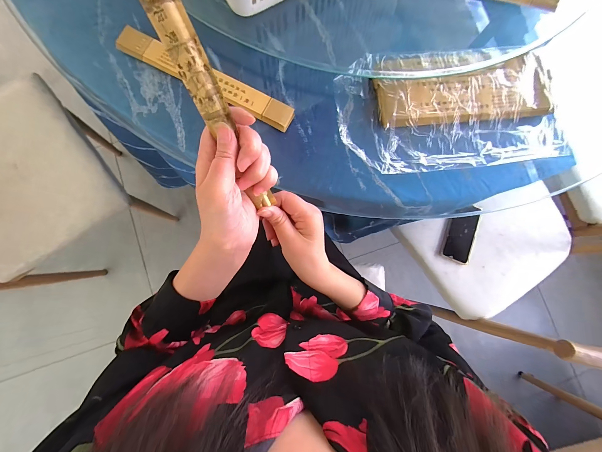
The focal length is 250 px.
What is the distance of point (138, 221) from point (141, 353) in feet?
2.897

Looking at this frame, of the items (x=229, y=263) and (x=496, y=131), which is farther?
(x=496, y=131)

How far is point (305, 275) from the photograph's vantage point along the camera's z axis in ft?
1.023

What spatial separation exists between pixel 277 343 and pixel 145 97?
1.242 feet

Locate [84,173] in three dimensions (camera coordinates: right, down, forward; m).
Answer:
(-0.547, -0.133, 0.644)

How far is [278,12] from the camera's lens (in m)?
0.371

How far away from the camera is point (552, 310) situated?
1.077 m

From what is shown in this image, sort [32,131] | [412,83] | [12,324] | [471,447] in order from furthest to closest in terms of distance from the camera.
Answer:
1. [12,324]
2. [32,131]
3. [412,83]
4. [471,447]

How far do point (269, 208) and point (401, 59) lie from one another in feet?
0.971

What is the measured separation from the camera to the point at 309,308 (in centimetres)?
42.7

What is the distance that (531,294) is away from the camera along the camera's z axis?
3.719ft

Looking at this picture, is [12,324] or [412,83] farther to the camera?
[12,324]

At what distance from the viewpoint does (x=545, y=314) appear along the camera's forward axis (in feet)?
3.585

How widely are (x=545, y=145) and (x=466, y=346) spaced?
960mm

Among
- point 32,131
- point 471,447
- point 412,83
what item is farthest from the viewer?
point 32,131

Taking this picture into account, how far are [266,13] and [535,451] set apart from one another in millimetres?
529

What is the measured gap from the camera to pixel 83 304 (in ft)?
3.352

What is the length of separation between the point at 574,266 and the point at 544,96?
103.4cm

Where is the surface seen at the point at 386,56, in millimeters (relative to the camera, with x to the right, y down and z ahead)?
(124, -246, 369)

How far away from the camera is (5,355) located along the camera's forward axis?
94.3cm

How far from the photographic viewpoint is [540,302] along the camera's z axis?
110.4cm

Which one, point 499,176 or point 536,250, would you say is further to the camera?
point 536,250

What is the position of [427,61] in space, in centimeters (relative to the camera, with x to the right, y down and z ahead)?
(18.5, -24.0, 37.1)
